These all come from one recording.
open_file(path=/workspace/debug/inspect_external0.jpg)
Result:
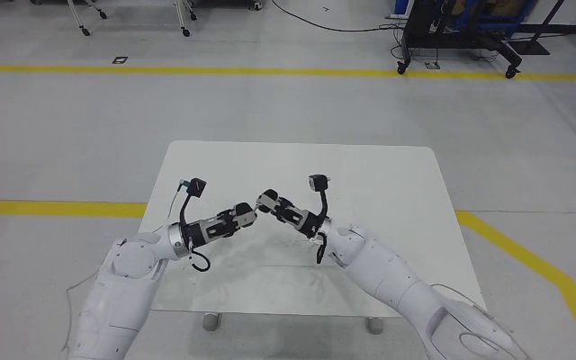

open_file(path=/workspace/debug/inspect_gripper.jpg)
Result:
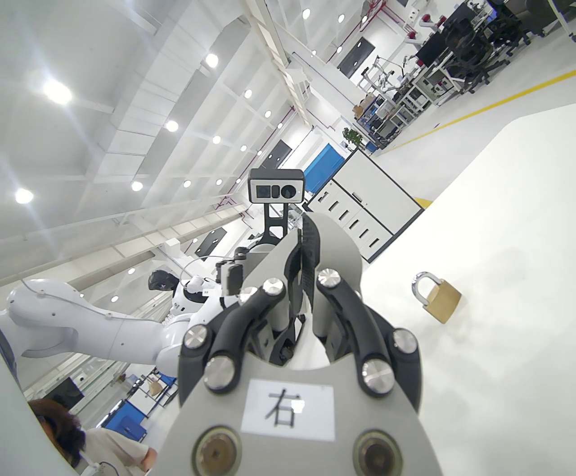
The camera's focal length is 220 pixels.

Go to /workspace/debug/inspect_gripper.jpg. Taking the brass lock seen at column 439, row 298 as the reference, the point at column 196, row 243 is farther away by 19.3 ft.
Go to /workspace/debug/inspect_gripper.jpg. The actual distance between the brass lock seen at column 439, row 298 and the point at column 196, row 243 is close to 21.7 ft.
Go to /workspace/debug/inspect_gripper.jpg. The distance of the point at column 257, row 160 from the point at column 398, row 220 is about 17.3 ft.
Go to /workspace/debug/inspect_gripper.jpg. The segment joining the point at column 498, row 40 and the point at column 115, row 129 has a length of 20.4 ft.
